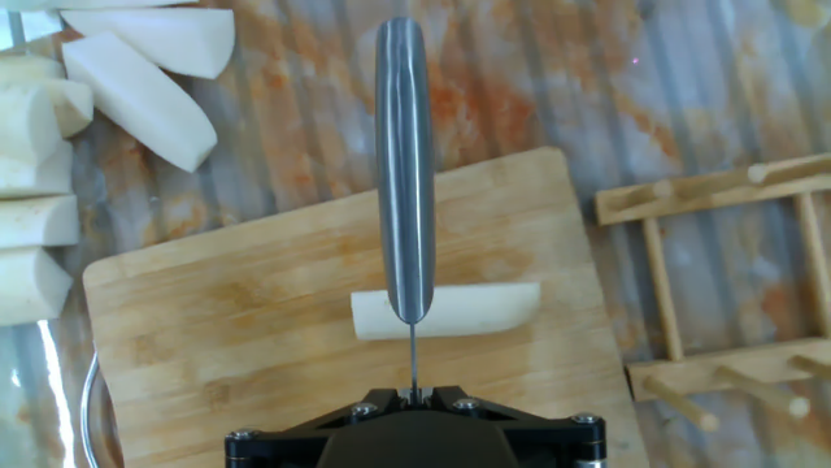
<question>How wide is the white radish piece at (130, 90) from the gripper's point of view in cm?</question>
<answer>4.8 cm.</answer>
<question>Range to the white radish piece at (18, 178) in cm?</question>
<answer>39.1 cm.</answer>
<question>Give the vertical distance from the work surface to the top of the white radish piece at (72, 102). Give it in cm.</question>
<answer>5.0 cm.</answer>
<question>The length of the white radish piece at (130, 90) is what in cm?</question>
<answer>12.1 cm.</answer>
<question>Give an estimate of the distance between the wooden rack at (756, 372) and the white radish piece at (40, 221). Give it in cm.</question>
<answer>47.2 cm.</answer>
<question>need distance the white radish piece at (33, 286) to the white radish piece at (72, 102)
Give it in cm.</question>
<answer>12.5 cm.</answer>
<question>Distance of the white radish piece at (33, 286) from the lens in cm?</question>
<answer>39.0 cm.</answer>
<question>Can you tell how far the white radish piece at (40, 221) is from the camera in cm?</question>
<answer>39.7 cm.</answer>
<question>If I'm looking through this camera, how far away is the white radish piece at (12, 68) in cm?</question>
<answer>40.7 cm.</answer>
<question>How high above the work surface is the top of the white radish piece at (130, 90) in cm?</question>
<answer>3.4 cm.</answer>
